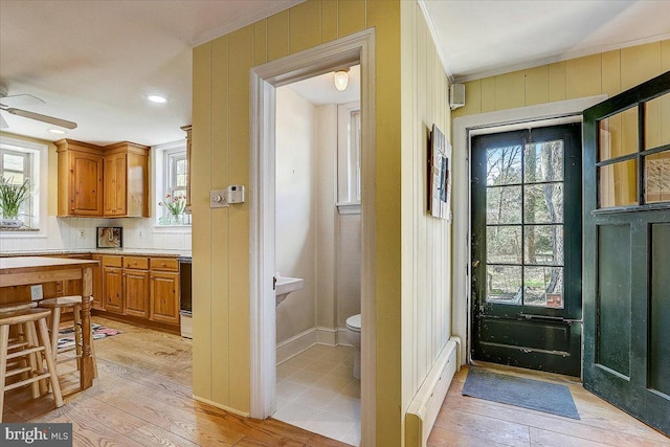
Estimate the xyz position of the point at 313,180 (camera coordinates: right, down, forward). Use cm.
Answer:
(-22, -43, 348)

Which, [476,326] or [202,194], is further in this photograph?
[476,326]

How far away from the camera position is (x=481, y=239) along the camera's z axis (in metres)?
2.94

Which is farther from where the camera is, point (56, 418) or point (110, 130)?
point (110, 130)

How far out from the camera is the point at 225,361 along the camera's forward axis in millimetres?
2121

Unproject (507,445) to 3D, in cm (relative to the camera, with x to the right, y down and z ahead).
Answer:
(92, 118, 185)

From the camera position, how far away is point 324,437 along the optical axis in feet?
6.10

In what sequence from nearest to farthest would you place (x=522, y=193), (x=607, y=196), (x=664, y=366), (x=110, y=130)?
(x=664, y=366) → (x=607, y=196) → (x=522, y=193) → (x=110, y=130)

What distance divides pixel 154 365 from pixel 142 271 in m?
1.58

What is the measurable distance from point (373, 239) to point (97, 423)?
1941 mm

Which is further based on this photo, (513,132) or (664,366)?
(513,132)

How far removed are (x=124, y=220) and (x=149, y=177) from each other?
0.84 meters

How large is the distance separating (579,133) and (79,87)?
4.10m

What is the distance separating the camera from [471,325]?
2932 mm

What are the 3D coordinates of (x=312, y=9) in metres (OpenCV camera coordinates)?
(-0.12, -1.13, 1.83)

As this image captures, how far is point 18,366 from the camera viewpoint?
267 centimetres

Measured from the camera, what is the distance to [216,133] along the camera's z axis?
2.18 m

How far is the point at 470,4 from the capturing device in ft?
6.26

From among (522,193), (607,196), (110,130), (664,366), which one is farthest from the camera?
(110,130)

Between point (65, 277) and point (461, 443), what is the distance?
2.70 m

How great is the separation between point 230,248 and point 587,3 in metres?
2.44

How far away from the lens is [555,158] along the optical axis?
107 inches

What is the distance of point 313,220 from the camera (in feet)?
11.3
